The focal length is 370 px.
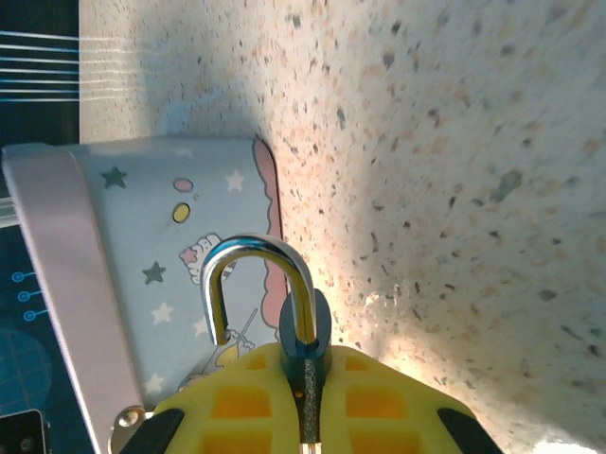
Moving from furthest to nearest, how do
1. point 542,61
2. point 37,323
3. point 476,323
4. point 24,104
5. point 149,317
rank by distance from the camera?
point 37,323 → point 24,104 → point 149,317 → point 476,323 → point 542,61

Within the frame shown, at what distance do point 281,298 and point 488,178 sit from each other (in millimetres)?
86

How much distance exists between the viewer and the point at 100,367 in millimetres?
103

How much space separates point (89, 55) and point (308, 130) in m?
0.325

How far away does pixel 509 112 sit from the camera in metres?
0.066

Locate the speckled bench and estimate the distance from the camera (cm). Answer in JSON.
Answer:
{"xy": [455, 142], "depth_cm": 7.5}

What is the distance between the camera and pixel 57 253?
94mm

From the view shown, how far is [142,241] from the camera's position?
10.6 centimetres

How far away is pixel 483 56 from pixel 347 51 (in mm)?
36

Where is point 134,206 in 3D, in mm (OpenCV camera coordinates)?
(-48, -7, 104)

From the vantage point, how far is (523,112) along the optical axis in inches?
2.51

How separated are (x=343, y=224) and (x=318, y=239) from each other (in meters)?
0.014

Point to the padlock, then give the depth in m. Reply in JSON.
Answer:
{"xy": [306, 328], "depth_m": 0.077}

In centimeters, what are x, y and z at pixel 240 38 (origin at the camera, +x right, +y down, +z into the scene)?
(-2.2, -6.8, 13.0)

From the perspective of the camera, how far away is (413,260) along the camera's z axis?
0.300 ft

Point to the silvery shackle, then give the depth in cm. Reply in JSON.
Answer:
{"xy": [254, 249], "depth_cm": 7.3}

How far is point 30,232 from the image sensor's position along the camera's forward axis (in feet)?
0.299

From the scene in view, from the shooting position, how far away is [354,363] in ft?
0.266

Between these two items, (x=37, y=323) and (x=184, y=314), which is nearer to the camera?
(x=184, y=314)

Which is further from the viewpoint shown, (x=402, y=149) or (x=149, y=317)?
(x=149, y=317)
